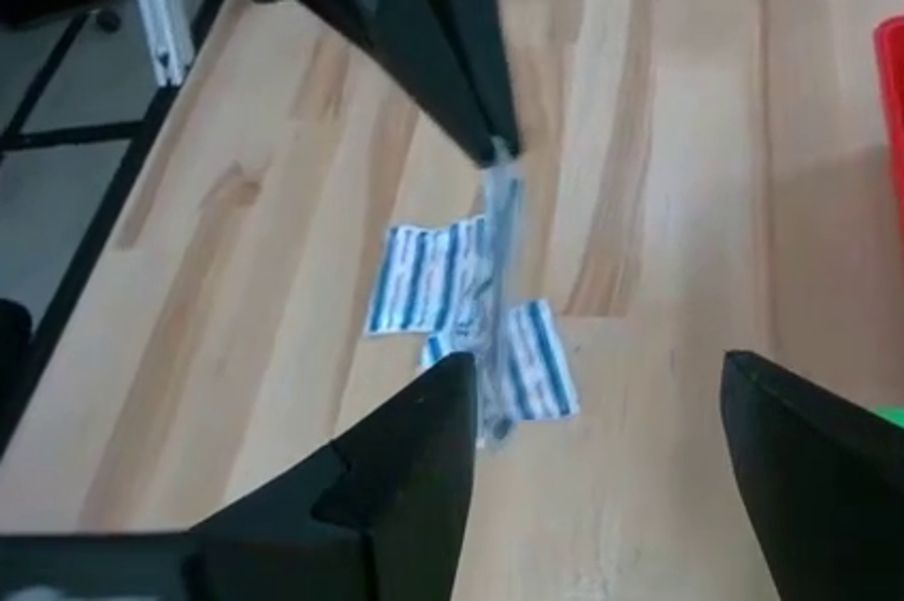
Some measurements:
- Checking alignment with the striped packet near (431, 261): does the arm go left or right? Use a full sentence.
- Relative to my fingers, the striped packet near (431, 261) is on my left.
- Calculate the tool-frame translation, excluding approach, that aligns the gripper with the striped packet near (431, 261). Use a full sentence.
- The alignment correction needed for the striped packet near (431, 261) in the gripper frame is 6.8 cm left and 5.8 cm down.
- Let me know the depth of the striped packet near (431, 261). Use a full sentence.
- From the viewpoint of this photo, the striped packet near (431, 261) is 33.5 cm away.
